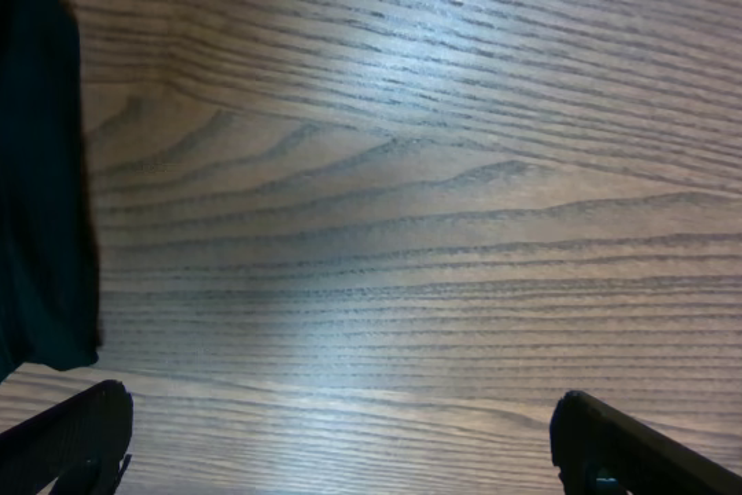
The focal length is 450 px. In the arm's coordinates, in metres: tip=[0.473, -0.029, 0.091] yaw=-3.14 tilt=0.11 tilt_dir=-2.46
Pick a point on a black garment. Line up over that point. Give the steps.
Black garment: at (0, 260)
Spot straight below the gripper: (322, 244)
Gap right in the image ≈ -0.111 m
Gap up in the image ≈ 0.004 m
Image right, in the arm's axes = (cos(yaw), sin(yaw)) = (cos(-3.14), sin(-3.14)) = (-1.000, -0.002)
Image up, in the arm's axes = (-sin(yaw), cos(yaw)) = (0.002, -1.000)
Move = gap right × image right + gap up × image up = -0.111 × (-1.000, -0.002) + 0.004 × (0.002, -1.000) = (0.111, -0.004) m
Target = tip + move = (0.473, -0.029) + (0.111, -0.004) = (0.584, -0.033) m
Length of the move = √(0.111² + (-0.004)²) = 0.111 m
Already lined up (within 0.02 m)? 0.111 ≥ 0.02, so no
